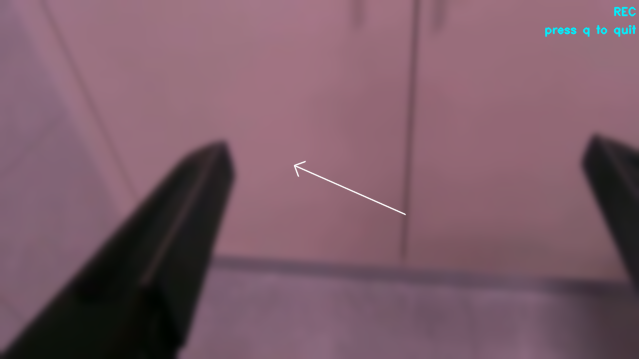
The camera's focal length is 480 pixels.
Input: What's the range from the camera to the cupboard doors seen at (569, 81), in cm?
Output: Its depth is about 46.3 cm.
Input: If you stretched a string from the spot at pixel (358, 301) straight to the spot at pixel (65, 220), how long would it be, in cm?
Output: Roughly 45.2 cm in a straight line.
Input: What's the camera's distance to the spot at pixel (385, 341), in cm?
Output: 74.7 cm.
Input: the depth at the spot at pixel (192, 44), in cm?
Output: About 52.2 cm from the camera.
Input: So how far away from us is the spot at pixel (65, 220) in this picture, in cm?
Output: Its depth is about 63.4 cm.
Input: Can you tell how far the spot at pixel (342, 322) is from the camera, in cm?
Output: The spot at pixel (342, 322) sits about 78.1 cm away.
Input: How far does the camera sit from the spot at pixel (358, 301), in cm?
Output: Roughly 80.4 cm.
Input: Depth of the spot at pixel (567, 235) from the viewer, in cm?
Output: Estimated at 61.1 cm.
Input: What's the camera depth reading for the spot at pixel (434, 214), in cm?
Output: That's 63.2 cm.
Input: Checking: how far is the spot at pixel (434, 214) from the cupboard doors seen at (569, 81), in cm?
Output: That's roughly 24.9 cm.
